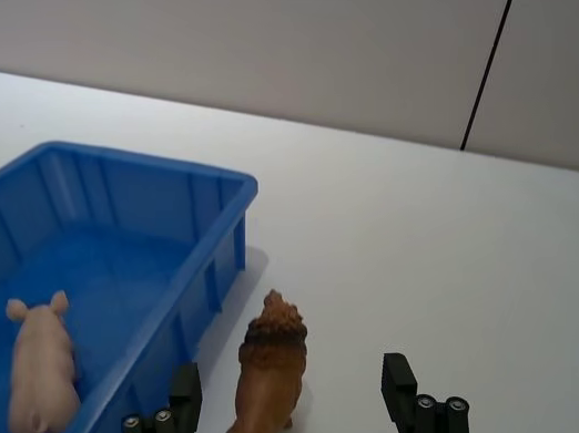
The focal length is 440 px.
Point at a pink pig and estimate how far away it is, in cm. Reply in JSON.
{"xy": [41, 371], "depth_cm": 20.2}
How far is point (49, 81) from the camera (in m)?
0.631
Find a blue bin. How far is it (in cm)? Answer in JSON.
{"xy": [216, 178], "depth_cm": 30.8}
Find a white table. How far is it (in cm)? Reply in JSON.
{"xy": [459, 247], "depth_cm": 37.2}
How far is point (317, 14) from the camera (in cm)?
47.1
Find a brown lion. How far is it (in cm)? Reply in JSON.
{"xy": [267, 371], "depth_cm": 20.6}
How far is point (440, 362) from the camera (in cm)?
28.2
